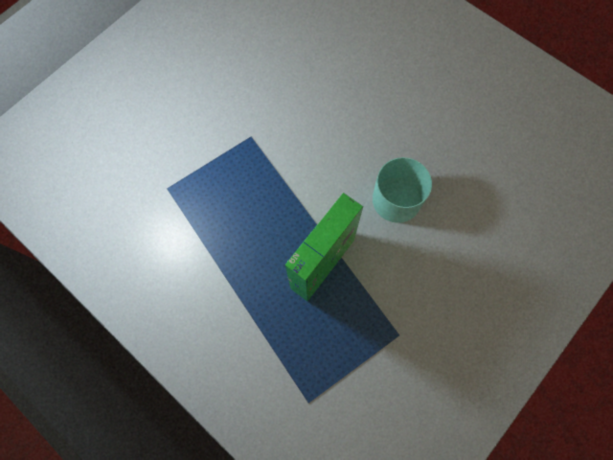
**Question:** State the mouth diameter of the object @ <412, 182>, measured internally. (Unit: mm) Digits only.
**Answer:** 106

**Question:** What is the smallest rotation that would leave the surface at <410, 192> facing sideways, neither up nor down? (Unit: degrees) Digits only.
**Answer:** 89

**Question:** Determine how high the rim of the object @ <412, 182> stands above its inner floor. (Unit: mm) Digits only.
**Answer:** 94

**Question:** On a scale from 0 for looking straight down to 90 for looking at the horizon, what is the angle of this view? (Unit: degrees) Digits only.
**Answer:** 18

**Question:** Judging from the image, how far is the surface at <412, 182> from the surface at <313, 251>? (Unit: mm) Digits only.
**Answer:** 364

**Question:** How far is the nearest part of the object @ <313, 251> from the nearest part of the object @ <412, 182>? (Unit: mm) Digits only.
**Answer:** 79

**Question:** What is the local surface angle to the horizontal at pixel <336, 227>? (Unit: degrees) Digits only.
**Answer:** 0

